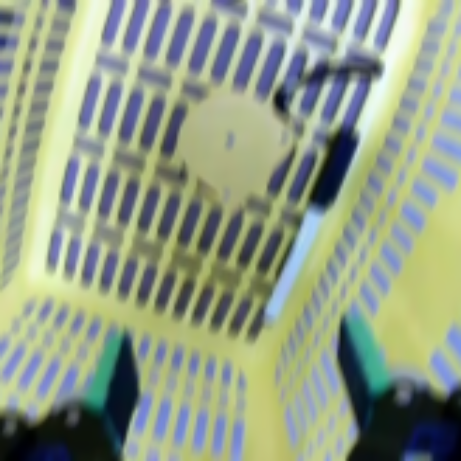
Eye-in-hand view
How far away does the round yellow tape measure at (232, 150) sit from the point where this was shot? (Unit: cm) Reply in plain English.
The round yellow tape measure at (232, 150) appears at a camera distance of 23 centimetres.

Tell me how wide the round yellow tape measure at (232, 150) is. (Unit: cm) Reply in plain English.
The span of the round yellow tape measure at (232, 150) from edge to edge is 6 centimetres.

